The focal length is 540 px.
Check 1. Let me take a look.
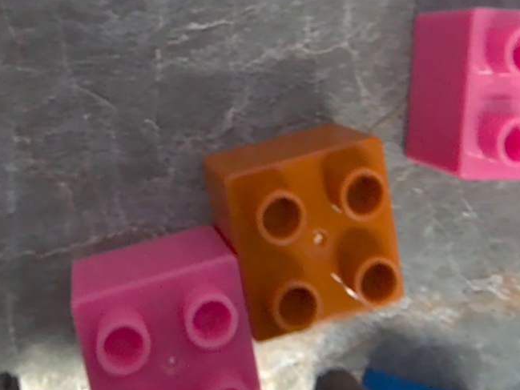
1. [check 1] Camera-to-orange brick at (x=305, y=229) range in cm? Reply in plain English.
As far as I can tell, the orange brick at (x=305, y=229) is 10.9 centimeters from the camera.
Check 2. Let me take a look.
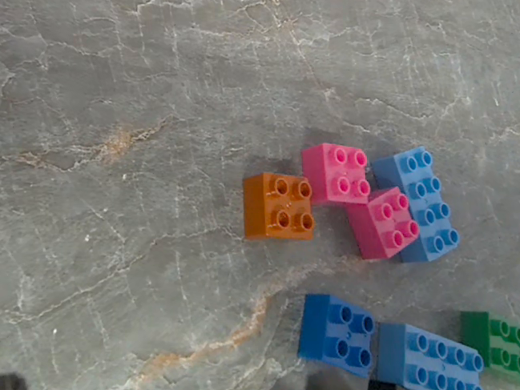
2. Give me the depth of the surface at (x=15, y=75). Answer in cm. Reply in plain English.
The surface at (x=15, y=75) is at a depth of 23.8 centimeters.
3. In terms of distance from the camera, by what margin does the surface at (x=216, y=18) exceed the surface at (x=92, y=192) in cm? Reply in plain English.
The front-to-back separation from the surface at (x=92, y=192) back to the surface at (x=216, y=18) is 6.2 centimeters.
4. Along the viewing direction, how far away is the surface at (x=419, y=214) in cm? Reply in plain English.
The surface at (x=419, y=214) sits 37.2 centimeters from the camera.
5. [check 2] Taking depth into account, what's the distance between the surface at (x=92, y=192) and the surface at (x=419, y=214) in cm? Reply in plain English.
The straight-line distance between the surface at (x=92, y=192) and the surface at (x=419, y=214) is 21.2 centimeters.
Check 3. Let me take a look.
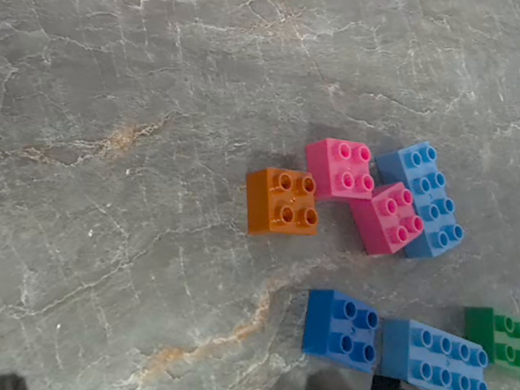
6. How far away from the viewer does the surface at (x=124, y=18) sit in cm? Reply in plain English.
The image puts the surface at (x=124, y=18) at a depth of 27.6 centimeters.
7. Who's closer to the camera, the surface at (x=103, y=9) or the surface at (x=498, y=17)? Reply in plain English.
Of the surface at (x=103, y=9) and the surface at (x=498, y=17), the shallower in depth is the surface at (x=103, y=9).
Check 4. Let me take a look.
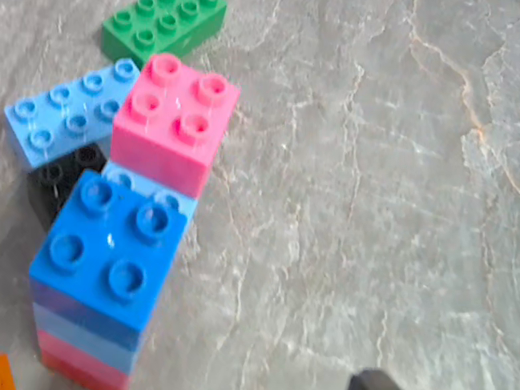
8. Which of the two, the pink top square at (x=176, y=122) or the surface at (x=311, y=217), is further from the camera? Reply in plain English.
Looking at the pink top square at (x=176, y=122) and the surface at (x=311, y=217), the one further back is the surface at (x=311, y=217).
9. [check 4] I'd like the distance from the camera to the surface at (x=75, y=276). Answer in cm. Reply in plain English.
The camera sees the surface at (x=75, y=276) at a depth of 13.3 centimeters.
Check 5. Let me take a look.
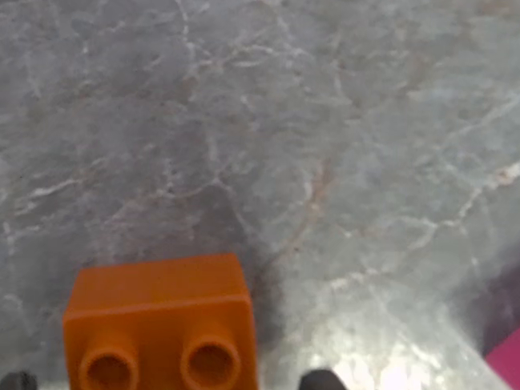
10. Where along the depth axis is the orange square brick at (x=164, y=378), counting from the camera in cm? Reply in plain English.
The range from the camera to the orange square brick at (x=164, y=378) is 9.3 centimeters.
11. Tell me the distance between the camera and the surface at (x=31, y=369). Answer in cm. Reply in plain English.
The camera is separated from the surface at (x=31, y=369) by 11.2 centimeters.
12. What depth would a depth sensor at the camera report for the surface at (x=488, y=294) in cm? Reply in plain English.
Measured from the camera, the surface at (x=488, y=294) is 12.4 centimeters away.
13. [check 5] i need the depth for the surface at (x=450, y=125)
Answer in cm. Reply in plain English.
The range from the camera to the surface at (x=450, y=125) is 11.4 centimeters.
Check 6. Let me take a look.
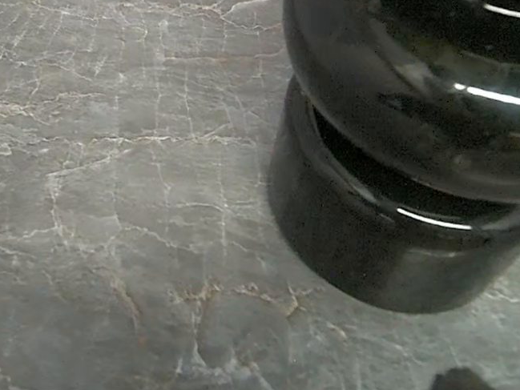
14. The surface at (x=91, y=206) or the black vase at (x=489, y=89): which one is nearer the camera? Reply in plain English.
Of the surface at (x=91, y=206) and the black vase at (x=489, y=89), the camera is closer to the black vase at (x=489, y=89).
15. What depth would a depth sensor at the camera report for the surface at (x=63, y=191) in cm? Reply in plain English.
The z-distance from the camera to the surface at (x=63, y=191) is 21.3 centimeters.
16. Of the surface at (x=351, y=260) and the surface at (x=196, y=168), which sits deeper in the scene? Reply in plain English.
Ranking the surface at (x=351, y=260) and the surface at (x=196, y=168) by depth, the farther comes out as the surface at (x=196, y=168).
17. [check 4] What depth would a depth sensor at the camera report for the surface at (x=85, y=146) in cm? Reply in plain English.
The surface at (x=85, y=146) is at a depth of 21.6 centimeters.
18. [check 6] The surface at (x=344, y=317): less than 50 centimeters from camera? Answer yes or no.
Yes
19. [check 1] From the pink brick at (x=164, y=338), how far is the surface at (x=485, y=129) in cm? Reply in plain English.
Going straight from the pink brick at (x=164, y=338) to the surface at (x=485, y=129) covers 7.2 centimeters.
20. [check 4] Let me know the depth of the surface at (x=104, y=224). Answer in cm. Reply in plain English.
The depth of the surface at (x=104, y=224) is 14.1 centimeters.
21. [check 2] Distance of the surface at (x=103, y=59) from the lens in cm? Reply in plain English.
From the lens, the surface at (x=103, y=59) is about 26.8 centimeters away.
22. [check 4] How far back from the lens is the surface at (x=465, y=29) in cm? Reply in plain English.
The depth of the surface at (x=465, y=29) is 35.3 centimeters.
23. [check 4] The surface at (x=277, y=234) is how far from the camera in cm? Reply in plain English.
The surface at (x=277, y=234) sits 24.6 centimeters from the camera.
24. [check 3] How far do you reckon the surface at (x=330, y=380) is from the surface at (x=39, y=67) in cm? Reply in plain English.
The direct distance between the surface at (x=330, y=380) and the surface at (x=39, y=67) works out to 20.5 centimeters.
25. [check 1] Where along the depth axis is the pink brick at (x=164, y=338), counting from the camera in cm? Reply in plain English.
Looking through the camera, the pink brick at (x=164, y=338) is about 10.0 centimeters away.
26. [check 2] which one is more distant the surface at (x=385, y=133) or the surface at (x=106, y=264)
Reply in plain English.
Between the surface at (x=385, y=133) and the surface at (x=106, y=264), the greater distance from the camera belongs to the surface at (x=385, y=133).
